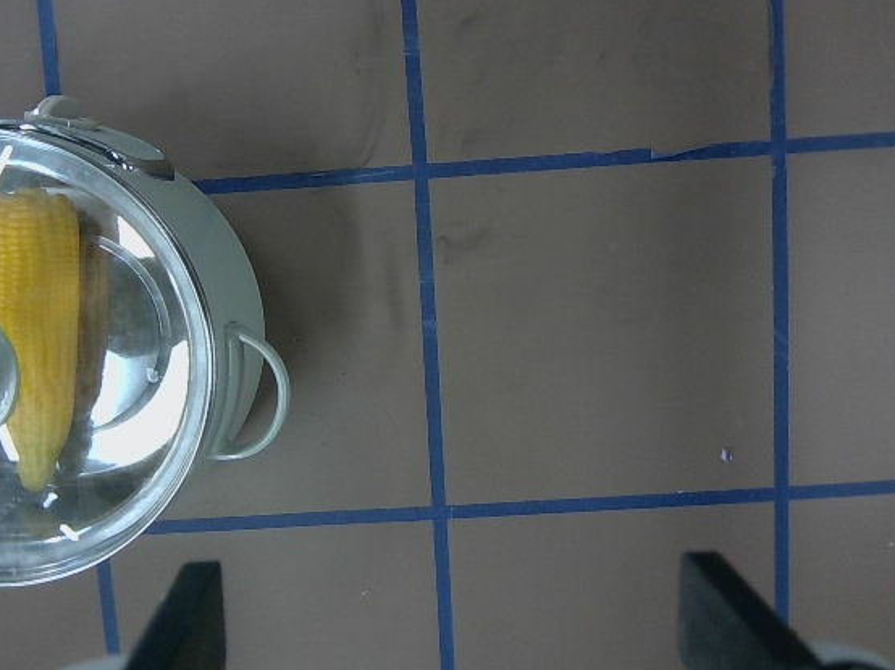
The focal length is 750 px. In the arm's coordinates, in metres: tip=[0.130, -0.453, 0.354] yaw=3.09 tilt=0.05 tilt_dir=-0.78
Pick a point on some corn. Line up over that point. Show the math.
Corn: pixel (33, 255)
Spot straight below the gripper: (429, 350)
Offset right in the image ≈ -0.217 m
Offset up in the image ≈ 0.069 m
Image right, in the arm's axes = (cos(yaw), sin(yaw)) = (cos(3.09), sin(3.09)) = (-0.999, 0.052)
Image up, in the arm's axes = (-sin(yaw), cos(yaw)) = (-0.052, -0.999)
Move = offset right * image right + offset up * image up = -0.217 * (-0.999, 0.052) + 0.069 * (-0.052, -0.999) = (0.213, -0.080) m
Goal = tip + move = (0.130, -0.453) + (0.213, -0.080) = (0.343, -0.533) m
Distance to move = sqrt(0.213^2 + (-0.080)^2) = 0.228 m
Already lined up (within 0.02 m)? 0.228 >= 0.02, so no
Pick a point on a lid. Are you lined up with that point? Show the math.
Lid: pixel (39, 335)
Spot straight below the gripper: (429, 350)
Offset right in the image ≈ -0.213 m
Offset up in the image ≈ 0.025 m
Image right, in the arm's axes = (cos(yaw), sin(yaw)) = (cos(3.09), sin(3.09)) = (-0.999, 0.052)
Image up, in the arm's axes = (-sin(yaw), cos(yaw)) = (-0.052, -0.999)
Move = offset right * image right + offset up * image up = -0.213 * (-0.999, 0.052) + 0.025 * (-0.052, -0.999) = (0.211, -0.036) m
Goal = tip + move = (0.130, -0.453) + (0.211, -0.036) = (0.341, -0.489) m
Distance to move = sqrt(0.211^2 + (-0.036)^2) = 0.214 m
Lined up (within 0.02 m)? 0.214 >= 0.02, so no
